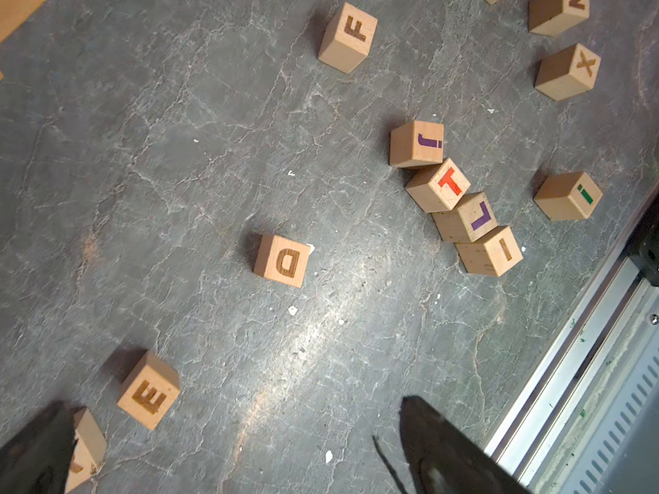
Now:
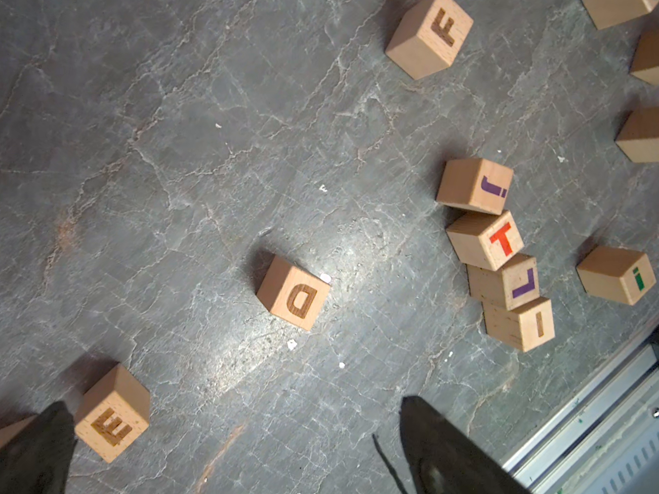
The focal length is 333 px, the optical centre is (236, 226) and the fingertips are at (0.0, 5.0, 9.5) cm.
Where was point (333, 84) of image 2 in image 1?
[281, 90]
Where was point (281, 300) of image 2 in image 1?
[270, 265]
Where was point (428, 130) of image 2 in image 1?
[368, 110]
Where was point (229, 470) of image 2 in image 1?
[260, 435]
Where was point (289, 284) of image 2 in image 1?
[274, 251]
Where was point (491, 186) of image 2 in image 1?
[427, 141]
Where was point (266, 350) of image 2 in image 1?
[271, 320]
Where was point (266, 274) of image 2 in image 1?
[258, 252]
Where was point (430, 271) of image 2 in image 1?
[400, 225]
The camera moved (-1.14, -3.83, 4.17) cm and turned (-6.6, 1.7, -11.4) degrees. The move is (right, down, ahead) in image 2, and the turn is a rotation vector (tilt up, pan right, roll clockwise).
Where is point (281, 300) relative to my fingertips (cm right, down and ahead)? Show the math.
In image 1: (270, 265)
Lens distortion: small
With the camera's turn undone = (270, 265) rotated by (6.6, -1.7, 11.4) degrees = (255, 232)
Shift in y = 232 - 300 = -68 px
Pixels from centre = 232 - 226 = 6 px
Depth = (focal length × move down - pixels from centre × move ahead) / shift = (333 × (-3.83) - 6 × 4.17) / (-68) = (-1275.39 - 25.02) / (-68) = -1300.41 / (-68) = 19.1 cm
Right of the camera ≈ 2.6 cm
Down from the camera ≈ 4.0 cm
Offset = (right, down, depth) - fingertips = (2.6, 4.0, 19.1) - (0.0, 5.0, 9.5) = (2.6, -1.0, 9.6) cm
Between the fingers? no
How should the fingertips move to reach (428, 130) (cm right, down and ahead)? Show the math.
In image 1: (368, 110)
Lens distortion: small
With the camera's turn undone = (368, 110) rotated by (6.6, -1.7, 11.4) degrees = (387, 96)
Shift in x = 387 - 428 = -41 px
Pixels from centre = 387 - 236 = 151 px
Depth = (focal length × move right - pixels from centre × move ahead) / shift = (333 × (-1.14) - 151 × 4.17) / (-41) = (-379.62 - 629.67) / (-41) = -1009.29 / (-41) = 24.6 cm
Right of the camera ≈ 14.2 cm
Down from the camera ≈ -6.7 cm
Offset = (right, down, depth) - fingertips = (14.2, -6.7, 24.6) - (0.0, 5.0, 9.5) = (14.2, -11.7, 15.1) cm
Between the fingers? no
